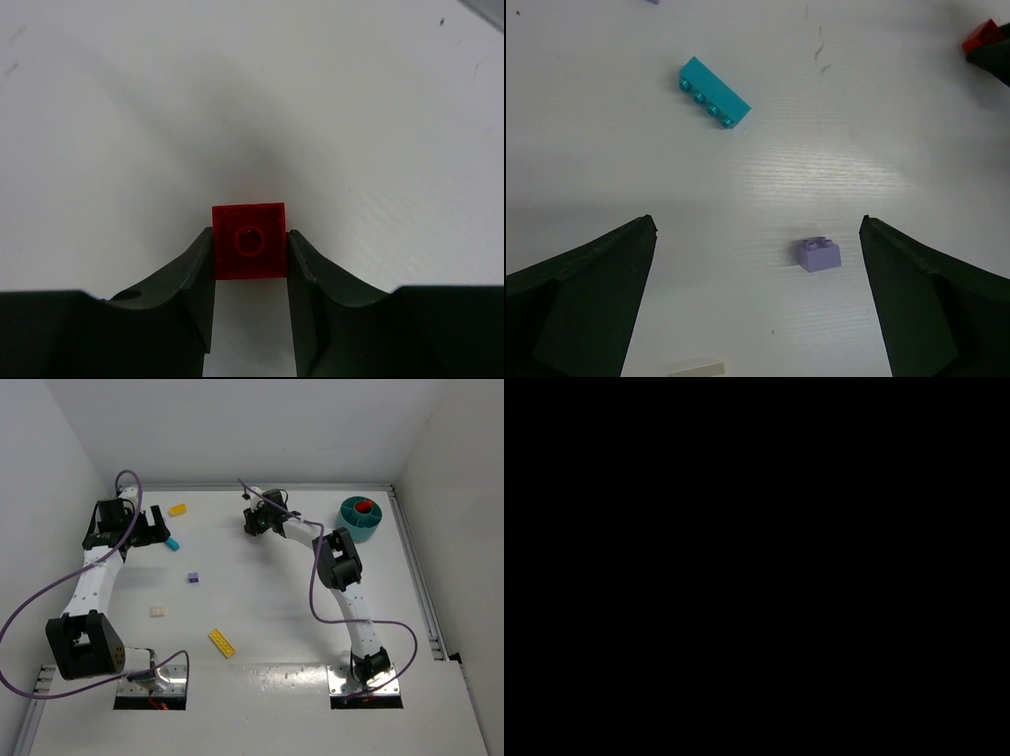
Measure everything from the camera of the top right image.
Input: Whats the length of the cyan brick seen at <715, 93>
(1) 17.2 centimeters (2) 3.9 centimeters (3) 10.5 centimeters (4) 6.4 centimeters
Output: 4
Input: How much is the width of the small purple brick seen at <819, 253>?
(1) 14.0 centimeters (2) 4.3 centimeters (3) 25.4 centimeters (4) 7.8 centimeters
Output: 2
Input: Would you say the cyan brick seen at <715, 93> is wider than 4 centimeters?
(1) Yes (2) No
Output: 2
